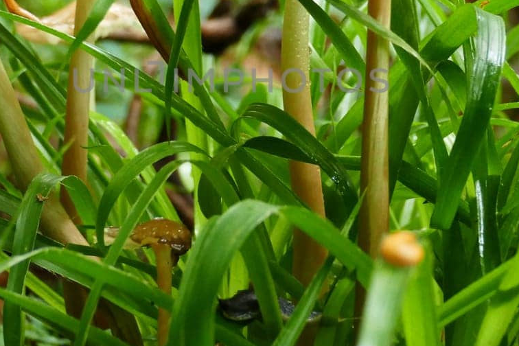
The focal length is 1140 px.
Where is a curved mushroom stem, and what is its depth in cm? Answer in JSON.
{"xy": [378, 97], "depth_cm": 24.0}
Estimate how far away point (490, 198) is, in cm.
23.9
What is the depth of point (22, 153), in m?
0.27
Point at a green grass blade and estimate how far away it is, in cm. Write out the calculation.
Position in the image: (473, 117)
Edges: (442, 228), (499, 18)
Size in the image = √((499 - 442)² + (228 - 18)²) = 218 px
Real size ≈ 4.3 cm
Depth = focal length · real size / size in the image = 1140 · 4.3 / 218 = 22.5 cm
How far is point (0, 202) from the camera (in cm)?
25.9
